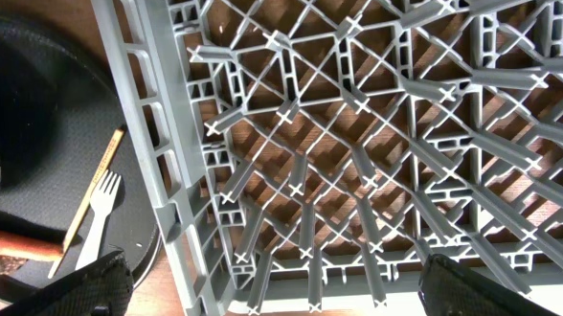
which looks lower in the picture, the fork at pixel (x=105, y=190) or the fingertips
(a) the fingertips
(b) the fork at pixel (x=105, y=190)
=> (a)
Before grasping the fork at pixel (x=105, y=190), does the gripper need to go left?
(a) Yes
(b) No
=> (a)
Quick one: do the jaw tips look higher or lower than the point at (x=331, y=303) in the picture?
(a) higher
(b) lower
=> (a)
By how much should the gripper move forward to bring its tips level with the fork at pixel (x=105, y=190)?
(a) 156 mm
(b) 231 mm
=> (b)
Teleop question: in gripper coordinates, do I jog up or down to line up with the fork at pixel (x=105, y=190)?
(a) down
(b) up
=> (a)
